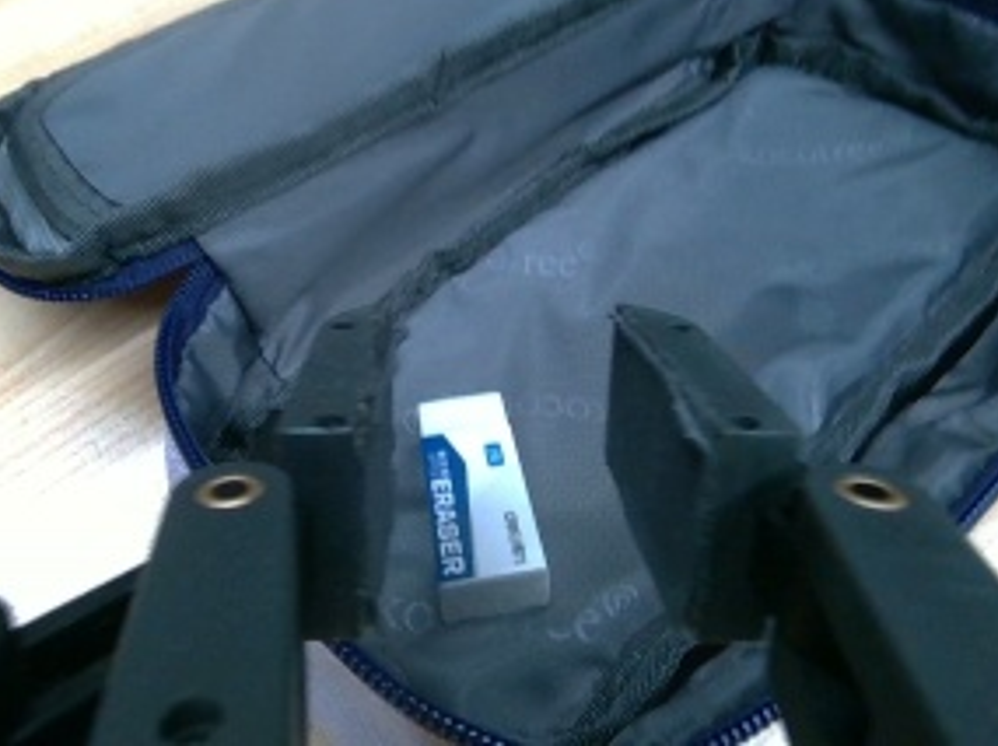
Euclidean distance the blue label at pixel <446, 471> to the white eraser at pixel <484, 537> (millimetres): 15
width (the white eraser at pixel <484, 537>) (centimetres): 1.7
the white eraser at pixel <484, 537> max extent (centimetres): 4.1
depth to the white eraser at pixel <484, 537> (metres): 0.131
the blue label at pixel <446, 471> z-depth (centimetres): 14.1
